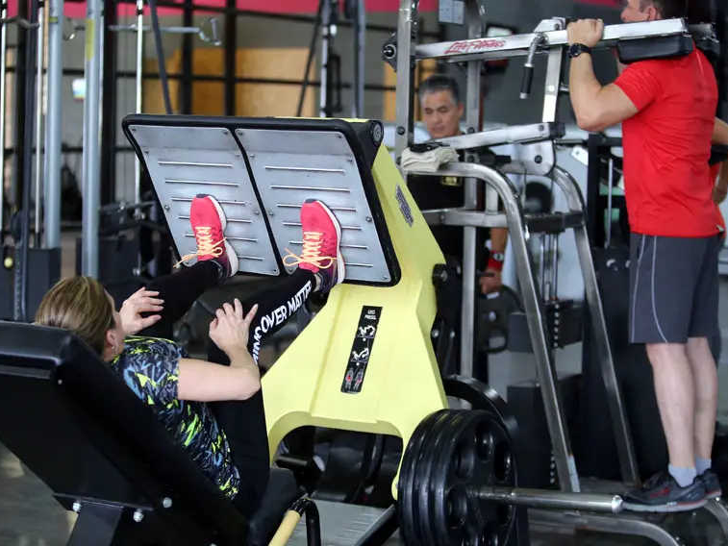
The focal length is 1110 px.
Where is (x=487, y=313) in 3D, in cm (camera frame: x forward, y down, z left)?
(507, 19, -56)

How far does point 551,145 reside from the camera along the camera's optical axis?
3673mm

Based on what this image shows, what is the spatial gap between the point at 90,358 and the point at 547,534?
2.01 meters

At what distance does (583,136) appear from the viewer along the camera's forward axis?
8.15m

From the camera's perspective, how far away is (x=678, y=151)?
10.7 ft

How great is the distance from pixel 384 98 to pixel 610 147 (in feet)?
20.0

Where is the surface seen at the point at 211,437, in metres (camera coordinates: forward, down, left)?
(2.37, 0.35, 0.33)

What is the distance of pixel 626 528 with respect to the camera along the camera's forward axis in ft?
10.9

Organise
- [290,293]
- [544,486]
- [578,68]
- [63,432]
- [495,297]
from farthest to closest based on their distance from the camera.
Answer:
[495,297] → [544,486] → [578,68] → [290,293] → [63,432]

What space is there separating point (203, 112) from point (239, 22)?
92 centimetres

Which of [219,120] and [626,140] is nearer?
[219,120]

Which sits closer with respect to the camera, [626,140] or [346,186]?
[346,186]

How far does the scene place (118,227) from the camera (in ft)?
18.7

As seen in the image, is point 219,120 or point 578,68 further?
point 578,68

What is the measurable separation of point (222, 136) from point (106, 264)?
10.4ft

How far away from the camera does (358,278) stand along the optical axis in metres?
2.92

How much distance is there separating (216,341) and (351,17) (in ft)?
15.4

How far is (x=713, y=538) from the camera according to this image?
3493 mm

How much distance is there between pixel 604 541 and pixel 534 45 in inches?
60.1

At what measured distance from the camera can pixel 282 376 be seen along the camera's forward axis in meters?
3.03

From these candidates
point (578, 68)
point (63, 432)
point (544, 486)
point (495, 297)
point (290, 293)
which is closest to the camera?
point (63, 432)

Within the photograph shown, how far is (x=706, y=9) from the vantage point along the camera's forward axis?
30.7ft

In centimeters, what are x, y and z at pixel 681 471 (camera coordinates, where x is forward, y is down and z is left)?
(334, 59, -95)
